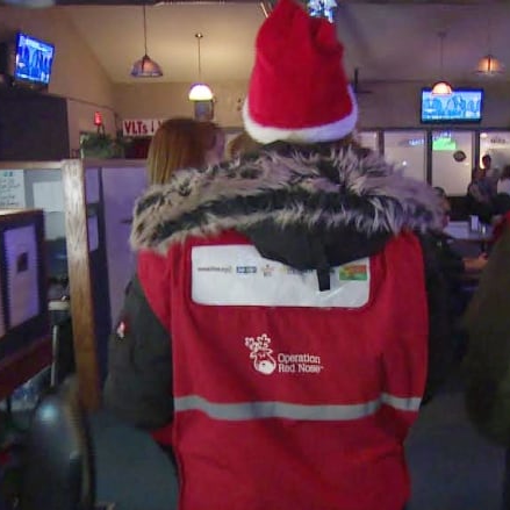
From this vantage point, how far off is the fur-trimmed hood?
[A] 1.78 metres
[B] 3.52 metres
A
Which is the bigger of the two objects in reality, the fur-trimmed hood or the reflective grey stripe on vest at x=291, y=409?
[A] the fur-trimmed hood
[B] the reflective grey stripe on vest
A
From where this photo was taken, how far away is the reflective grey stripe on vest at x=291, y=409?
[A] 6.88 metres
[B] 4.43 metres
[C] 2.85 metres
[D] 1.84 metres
D
